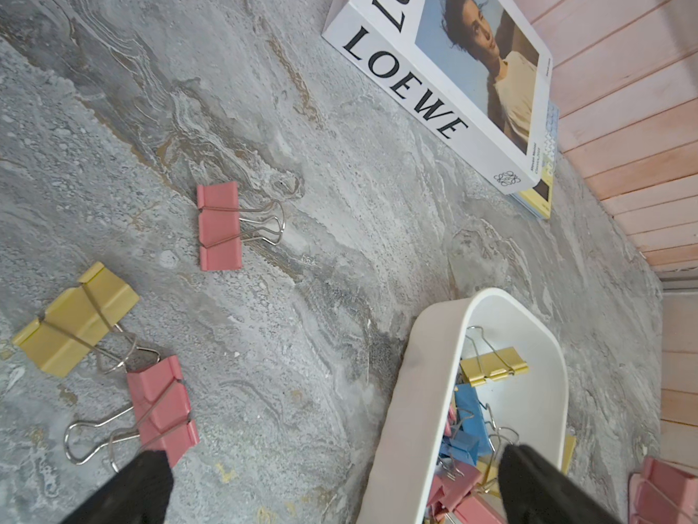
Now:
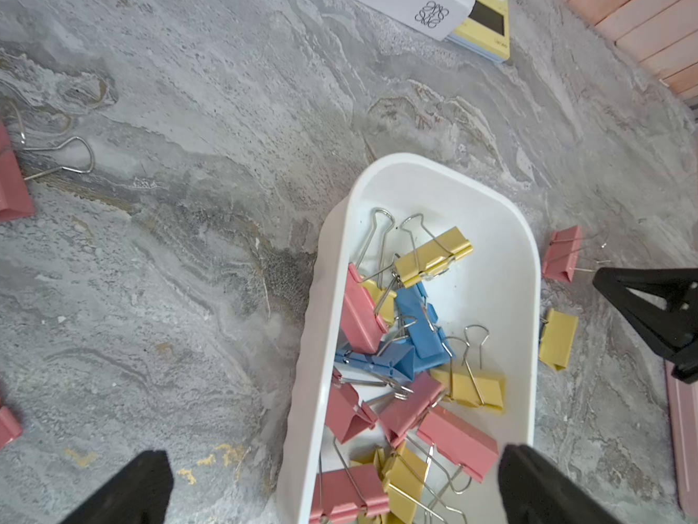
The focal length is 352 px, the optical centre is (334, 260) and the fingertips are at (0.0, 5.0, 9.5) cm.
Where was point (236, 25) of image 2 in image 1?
[382, 156]
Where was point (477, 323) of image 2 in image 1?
[508, 426]
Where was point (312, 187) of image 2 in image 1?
[410, 287]
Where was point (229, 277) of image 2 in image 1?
[347, 346]
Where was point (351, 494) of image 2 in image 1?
out of view
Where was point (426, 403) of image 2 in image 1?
[470, 487]
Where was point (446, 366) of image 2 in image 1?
[486, 458]
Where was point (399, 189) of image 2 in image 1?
[488, 313]
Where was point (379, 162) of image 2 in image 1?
[483, 291]
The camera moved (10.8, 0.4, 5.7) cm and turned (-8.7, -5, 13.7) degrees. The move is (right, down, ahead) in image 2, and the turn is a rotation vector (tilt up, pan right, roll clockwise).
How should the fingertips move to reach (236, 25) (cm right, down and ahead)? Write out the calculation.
In image 1: (382, 156)
Lens distortion: small
Without the rotation = (382, 156) rotated by (8.7, 5, -13.7) degrees = (383, 80)
Parallax in x = 383 - 236 = 147 px
Pixels from centre = 383 - 334 = 49 px
Depth = (focal length · move right - pixels from centre · move ahead) / parallax = (352 · 10.8 - 49 · 5.7) / 147 = (3801.6 - 279.3) / 147 = 3522.3 / 147 = 24.0 cm
Right of the camera ≈ -6.7 cm
Down from the camera ≈ -15.1 cm
From the fingertips = (right, down, depth) - fingertips = (-6.7, -15.1, 24.0) - (0.0, 5.0, 9.5) = (-6.7, -20.1, 14.5) cm
Between the fingers? no
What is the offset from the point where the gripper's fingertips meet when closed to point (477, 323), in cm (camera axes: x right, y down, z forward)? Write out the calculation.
In image 1: (508, 426)
Lens distortion: small
Without the rotation = (508, 426) rotated by (8.7, 5, -13.7) degrees = (567, 323)
Parallax in x = 567 - 477 = 90 px
Pixels from centre = 567 - 334 = 233 px
Depth = (focal length · move right - pixels from centre · move ahead) / parallax = (352 · 10.8 - 233 · 5.7) / 90 = (3801.6 - 1328.1) / 90 = 2473.5 / 90 = 27.5 cm
Right of the camera ≈ 11.1 cm
Down from the camera ≈ 4.6 cm
From the fingertips = (right, down, depth) - fingertips = (11.1, 4.6, 27.5) - (0.0, 5.0, 9.5) = (11.1, -0.4, 18.0) cm
Between the fingers? no
